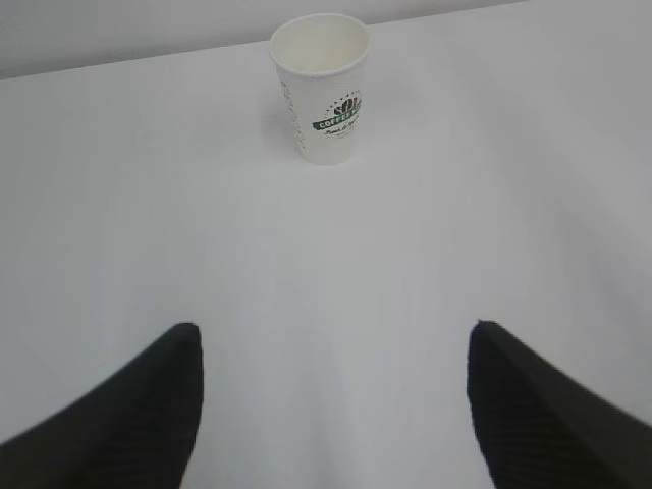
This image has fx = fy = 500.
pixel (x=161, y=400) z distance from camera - 95 mm
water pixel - water not found
